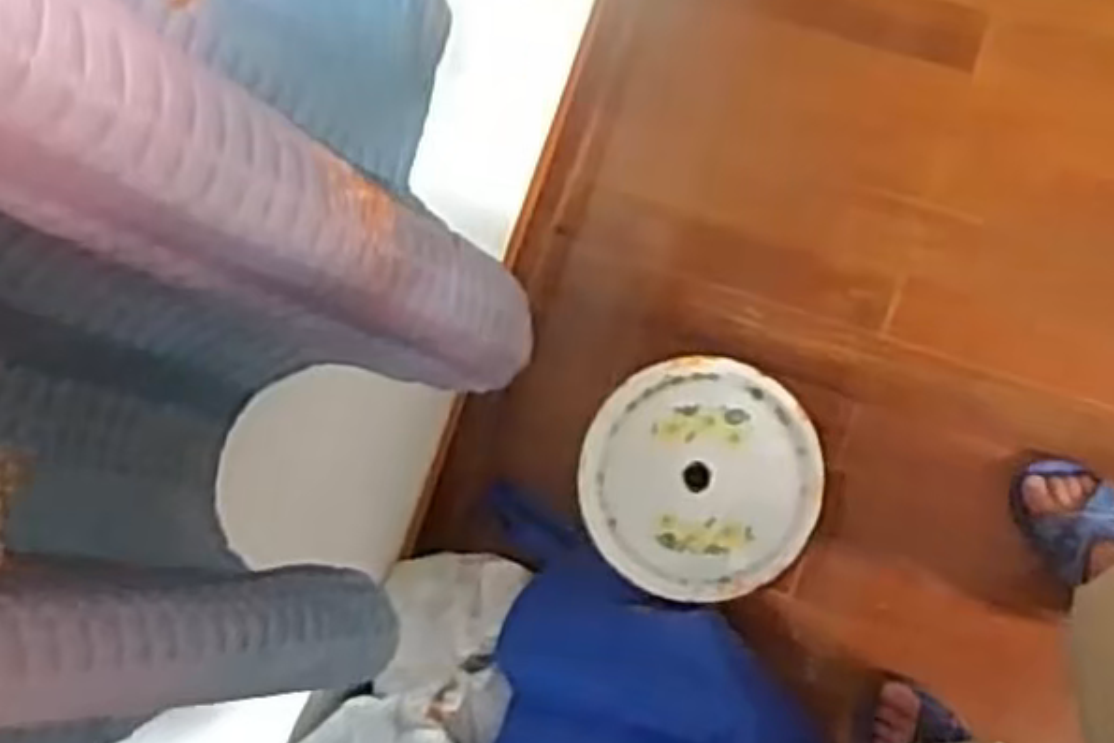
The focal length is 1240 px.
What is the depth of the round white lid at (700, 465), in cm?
104.6
